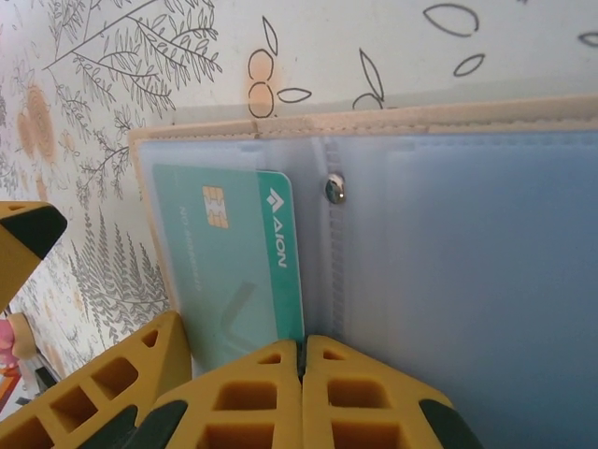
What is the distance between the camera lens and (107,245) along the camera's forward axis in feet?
0.63

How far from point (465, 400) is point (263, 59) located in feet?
0.30

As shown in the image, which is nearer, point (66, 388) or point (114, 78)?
point (66, 388)

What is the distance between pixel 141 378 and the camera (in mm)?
104

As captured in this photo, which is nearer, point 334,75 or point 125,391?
point 334,75

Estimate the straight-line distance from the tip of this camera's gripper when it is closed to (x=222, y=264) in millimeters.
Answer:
37

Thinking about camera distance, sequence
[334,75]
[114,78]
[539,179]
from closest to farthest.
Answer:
[539,179]
[334,75]
[114,78]

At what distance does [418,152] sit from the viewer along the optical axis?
0.227 feet

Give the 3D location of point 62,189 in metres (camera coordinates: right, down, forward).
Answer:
(-0.146, -0.021, 0.224)

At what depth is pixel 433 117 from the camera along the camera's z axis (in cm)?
6.6

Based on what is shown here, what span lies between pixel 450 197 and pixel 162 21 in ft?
0.34

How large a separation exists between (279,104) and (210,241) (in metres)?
0.05

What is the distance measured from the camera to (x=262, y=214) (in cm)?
9.5

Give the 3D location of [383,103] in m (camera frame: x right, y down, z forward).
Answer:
(0.016, -0.023, 0.072)

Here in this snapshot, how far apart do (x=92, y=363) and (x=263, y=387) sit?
63 millimetres

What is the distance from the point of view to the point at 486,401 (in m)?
0.07

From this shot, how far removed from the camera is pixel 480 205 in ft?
0.21

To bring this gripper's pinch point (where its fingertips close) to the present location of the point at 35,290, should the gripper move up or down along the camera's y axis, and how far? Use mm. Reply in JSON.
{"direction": "down", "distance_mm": 31}

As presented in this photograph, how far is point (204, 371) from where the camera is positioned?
13.6cm

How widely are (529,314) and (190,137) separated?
102mm

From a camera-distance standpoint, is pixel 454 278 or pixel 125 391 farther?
pixel 125 391

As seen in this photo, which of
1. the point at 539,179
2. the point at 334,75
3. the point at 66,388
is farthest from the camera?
the point at 66,388

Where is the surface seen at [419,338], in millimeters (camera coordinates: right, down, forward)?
(27, 26, 83)

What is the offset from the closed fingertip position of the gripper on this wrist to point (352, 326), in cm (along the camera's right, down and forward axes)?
(1.3, -0.7, 0.2)

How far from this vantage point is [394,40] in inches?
2.65

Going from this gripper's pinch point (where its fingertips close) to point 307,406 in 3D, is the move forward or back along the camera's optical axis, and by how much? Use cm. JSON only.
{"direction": "back", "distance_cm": 3.2}
